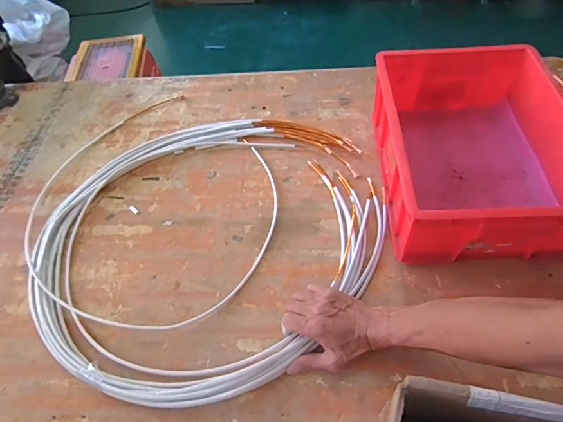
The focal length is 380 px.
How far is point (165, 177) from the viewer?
0.777m

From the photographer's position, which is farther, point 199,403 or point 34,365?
point 34,365

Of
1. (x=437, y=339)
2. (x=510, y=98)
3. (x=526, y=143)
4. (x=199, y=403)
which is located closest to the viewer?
(x=437, y=339)

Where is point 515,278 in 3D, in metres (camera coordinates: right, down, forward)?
(0.377, 0.110, 0.590)

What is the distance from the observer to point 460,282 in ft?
1.922

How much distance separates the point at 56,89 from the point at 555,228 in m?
1.142

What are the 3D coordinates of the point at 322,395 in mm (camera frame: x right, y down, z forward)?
(56, 252, 511)

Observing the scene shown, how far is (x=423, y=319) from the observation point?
44.6 centimetres

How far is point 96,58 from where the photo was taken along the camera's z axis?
147.7cm

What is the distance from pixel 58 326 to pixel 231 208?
1.084 ft

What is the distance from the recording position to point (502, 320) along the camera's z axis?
1.161 ft

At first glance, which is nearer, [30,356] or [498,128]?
[30,356]

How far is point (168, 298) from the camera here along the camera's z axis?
0.615m

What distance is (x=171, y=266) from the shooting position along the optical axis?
65.3 cm

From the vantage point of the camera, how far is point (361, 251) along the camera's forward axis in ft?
2.096

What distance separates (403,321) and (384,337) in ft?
0.119

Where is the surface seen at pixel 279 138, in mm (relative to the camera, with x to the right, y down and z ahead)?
(-4, -156, 810)

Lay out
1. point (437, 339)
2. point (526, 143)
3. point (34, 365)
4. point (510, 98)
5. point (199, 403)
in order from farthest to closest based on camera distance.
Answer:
point (510, 98)
point (526, 143)
point (34, 365)
point (199, 403)
point (437, 339)

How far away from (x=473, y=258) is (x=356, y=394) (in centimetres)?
29.1

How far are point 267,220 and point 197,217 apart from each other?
134 mm

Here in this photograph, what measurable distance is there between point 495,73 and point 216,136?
60.0 cm

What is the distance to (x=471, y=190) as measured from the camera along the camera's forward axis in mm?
689
